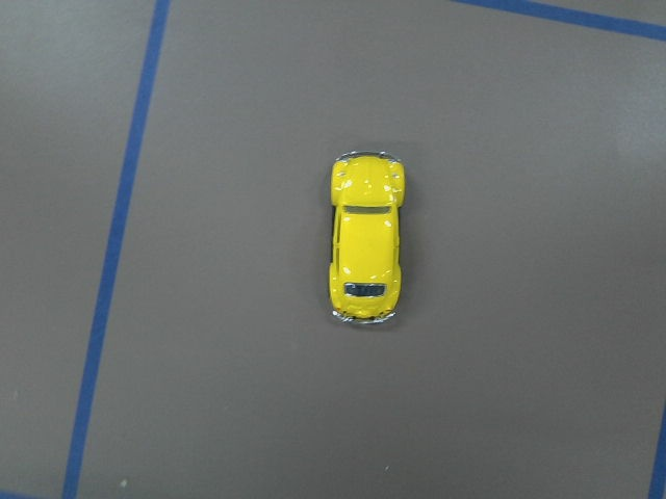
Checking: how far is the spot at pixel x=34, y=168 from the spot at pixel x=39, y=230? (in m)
0.043 m.
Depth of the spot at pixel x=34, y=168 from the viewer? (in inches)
13.4 in.
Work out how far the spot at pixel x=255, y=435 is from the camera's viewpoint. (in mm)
339 mm.
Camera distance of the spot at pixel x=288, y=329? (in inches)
13.3 in.
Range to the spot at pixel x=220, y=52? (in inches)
13.3 in.
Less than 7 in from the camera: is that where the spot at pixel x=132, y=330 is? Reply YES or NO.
NO.
